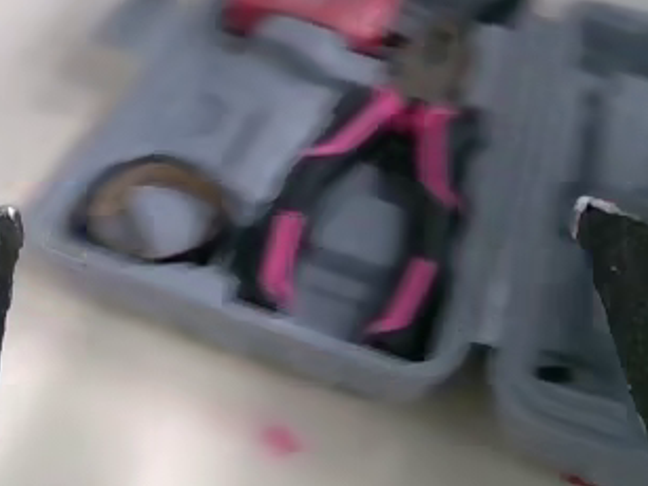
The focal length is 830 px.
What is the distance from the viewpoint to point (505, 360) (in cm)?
20.2

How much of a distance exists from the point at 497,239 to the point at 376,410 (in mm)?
58

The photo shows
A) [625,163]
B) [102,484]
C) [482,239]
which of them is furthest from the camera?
[625,163]

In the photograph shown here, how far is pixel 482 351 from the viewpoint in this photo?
219 mm

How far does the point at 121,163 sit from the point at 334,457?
0.329ft

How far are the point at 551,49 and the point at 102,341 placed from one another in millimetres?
193

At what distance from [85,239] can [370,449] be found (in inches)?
3.59

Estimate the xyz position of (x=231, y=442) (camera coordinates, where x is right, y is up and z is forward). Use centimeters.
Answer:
(-2.2, -4.6, 19.7)

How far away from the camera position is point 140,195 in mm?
226

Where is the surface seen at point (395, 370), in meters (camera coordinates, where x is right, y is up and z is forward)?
(0.017, -0.030, 0.202)

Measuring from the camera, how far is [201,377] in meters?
0.21

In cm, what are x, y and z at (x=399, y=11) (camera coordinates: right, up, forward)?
(2.9, 8.8, 31.2)

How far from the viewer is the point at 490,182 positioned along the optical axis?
0.25 m

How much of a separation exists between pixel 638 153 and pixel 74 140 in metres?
0.18

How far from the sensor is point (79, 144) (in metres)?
0.24

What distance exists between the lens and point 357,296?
0.22 meters

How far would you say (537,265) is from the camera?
9.12 inches

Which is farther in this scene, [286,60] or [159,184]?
[286,60]

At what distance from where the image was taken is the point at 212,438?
0.644ft

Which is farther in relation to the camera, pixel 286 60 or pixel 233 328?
pixel 286 60

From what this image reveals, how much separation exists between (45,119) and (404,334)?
134 millimetres

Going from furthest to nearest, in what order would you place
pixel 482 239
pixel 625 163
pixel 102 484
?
pixel 625 163 → pixel 482 239 → pixel 102 484

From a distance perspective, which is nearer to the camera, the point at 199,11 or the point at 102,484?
the point at 102,484
